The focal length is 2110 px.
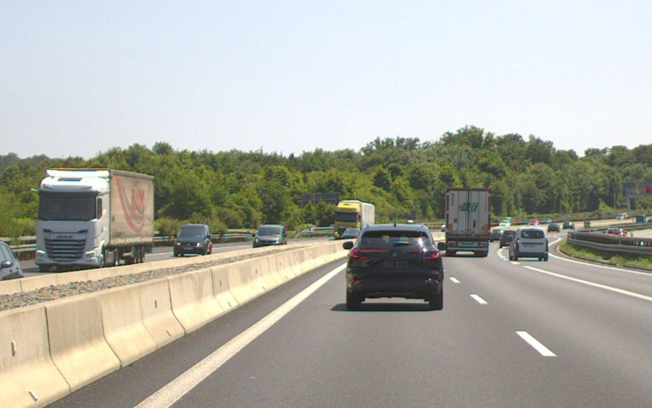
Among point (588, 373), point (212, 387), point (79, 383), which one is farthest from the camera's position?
point (588, 373)

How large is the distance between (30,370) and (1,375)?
1.16m

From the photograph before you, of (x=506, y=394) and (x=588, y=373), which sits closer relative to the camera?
(x=506, y=394)

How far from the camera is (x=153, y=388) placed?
65.6 ft

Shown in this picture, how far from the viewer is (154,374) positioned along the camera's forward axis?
21941mm

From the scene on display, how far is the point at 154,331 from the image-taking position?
25156 millimetres

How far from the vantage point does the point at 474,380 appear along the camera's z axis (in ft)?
69.9

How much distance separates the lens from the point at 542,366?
23.4 meters

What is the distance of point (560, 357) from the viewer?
25.2 meters

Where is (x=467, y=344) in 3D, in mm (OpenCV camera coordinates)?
(1847, 1819, 27477)

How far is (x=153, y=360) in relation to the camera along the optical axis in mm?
23796

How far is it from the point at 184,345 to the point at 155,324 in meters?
1.50

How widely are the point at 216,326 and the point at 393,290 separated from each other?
6.67 meters

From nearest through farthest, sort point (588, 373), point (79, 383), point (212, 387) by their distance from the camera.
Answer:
1. point (79, 383)
2. point (212, 387)
3. point (588, 373)

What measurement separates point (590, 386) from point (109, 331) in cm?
502

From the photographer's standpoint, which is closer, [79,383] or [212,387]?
[79,383]

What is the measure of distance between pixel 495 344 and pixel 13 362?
38.8 ft

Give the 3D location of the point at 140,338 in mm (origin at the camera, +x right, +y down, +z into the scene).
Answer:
(-2082, 1501, 23782)

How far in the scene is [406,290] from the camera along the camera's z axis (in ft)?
123

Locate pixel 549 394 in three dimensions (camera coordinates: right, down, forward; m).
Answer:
(2.07, 1.75, 19.44)

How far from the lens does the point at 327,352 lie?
25.8m

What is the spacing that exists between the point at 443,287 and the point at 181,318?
32.8 ft
